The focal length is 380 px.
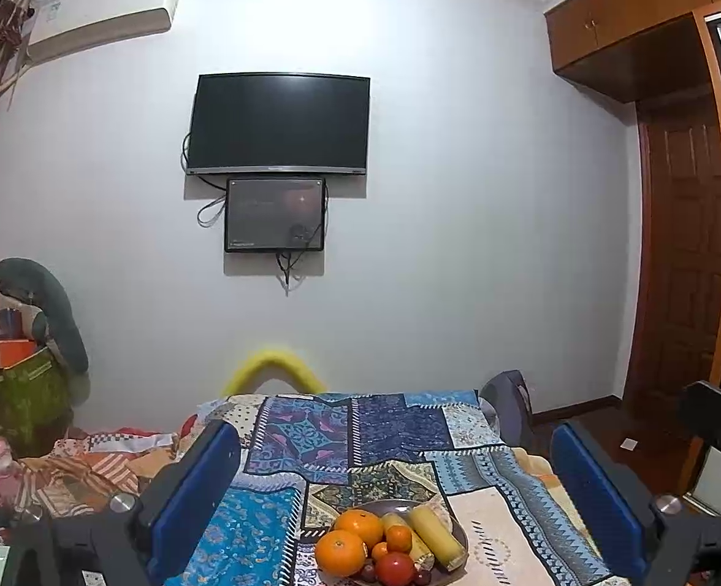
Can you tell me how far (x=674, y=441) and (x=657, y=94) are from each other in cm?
205.2

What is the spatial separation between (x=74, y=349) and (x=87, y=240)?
45.9 cm

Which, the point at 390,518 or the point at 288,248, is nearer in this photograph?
the point at 390,518

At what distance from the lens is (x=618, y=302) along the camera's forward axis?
6.311ft

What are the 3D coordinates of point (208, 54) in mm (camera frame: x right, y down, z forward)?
(-689, -1041, 1315)

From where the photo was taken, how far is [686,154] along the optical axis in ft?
4.589

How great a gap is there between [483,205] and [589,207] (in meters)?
0.720

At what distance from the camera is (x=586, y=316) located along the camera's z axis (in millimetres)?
1872

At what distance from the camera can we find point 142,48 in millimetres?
1235

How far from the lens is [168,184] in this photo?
136.3 cm

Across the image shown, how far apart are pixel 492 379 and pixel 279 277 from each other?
1071 mm

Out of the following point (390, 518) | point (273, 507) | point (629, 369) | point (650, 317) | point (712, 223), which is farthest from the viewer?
point (629, 369)

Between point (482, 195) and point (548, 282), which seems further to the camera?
point (548, 282)

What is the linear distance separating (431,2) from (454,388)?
195.9 cm

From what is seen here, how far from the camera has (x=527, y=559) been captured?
384 millimetres

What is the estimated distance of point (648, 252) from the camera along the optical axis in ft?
5.792

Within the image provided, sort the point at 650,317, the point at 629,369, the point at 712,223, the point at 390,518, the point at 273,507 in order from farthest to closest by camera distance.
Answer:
1. the point at 629,369
2. the point at 650,317
3. the point at 712,223
4. the point at 273,507
5. the point at 390,518

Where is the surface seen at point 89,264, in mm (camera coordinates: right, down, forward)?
(-1173, -138, 1314)

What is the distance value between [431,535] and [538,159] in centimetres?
181.7

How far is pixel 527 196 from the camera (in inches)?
66.69

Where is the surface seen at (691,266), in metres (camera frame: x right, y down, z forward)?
(1.773, -0.178, 1.455)

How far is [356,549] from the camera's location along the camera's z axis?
0.367 metres
